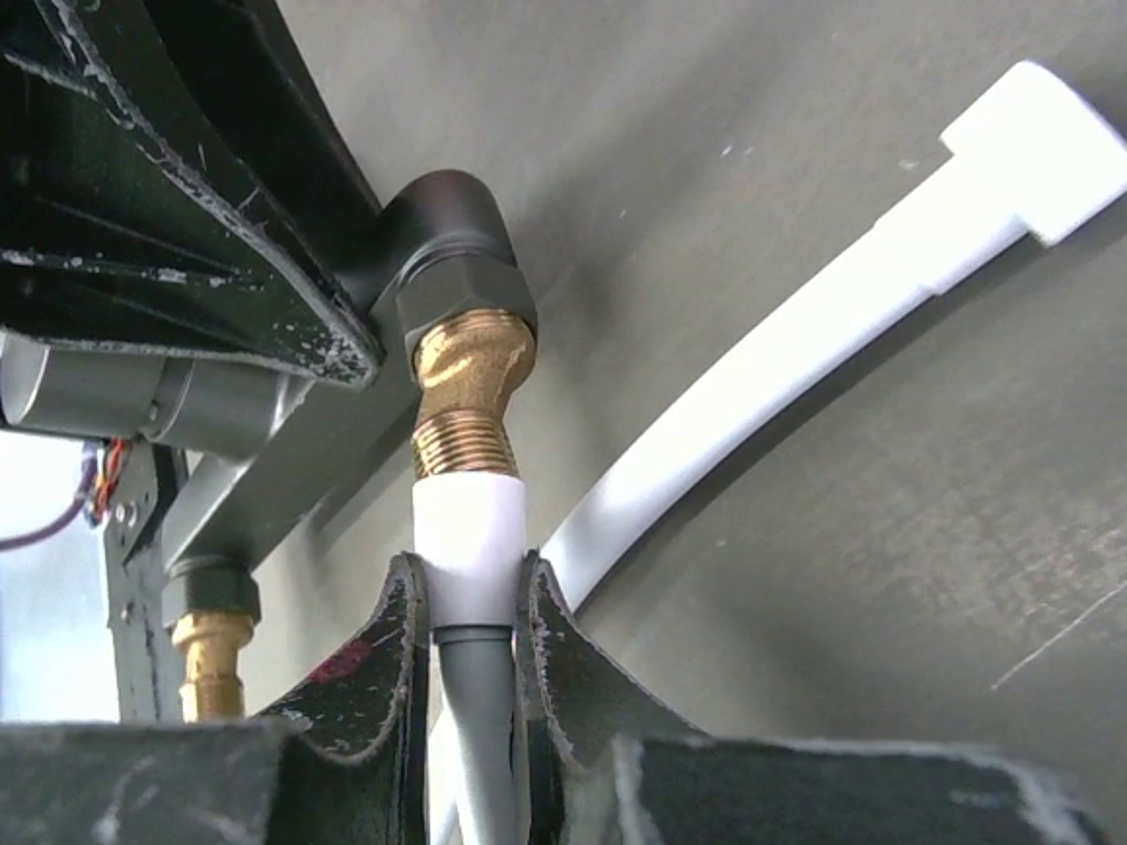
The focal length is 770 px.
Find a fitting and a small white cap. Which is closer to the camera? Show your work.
Fitting: pixel (472, 361), depth ~ 15.4 cm
Small white cap: pixel (1046, 150), depth ~ 9.8 cm
Depths: 9.8 < 15.4
Closer: small white cap
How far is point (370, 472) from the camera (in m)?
0.251
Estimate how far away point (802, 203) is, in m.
0.144
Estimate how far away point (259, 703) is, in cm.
29.7
